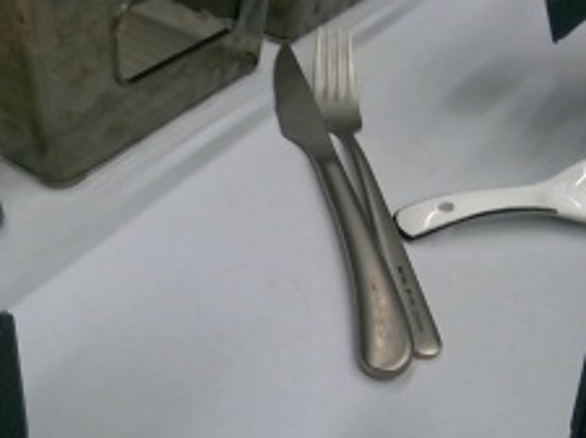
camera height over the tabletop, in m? Approx. 0.150m.
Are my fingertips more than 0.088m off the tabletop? No.
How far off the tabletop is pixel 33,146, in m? Approx. 0.018m.
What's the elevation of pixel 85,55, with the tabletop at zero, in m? Approx. 0.051m.
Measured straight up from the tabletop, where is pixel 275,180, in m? Approx. 0.000m.
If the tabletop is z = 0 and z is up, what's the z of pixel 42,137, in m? Approx. 0.024m.
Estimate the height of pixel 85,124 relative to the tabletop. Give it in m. Approx. 0.025m.
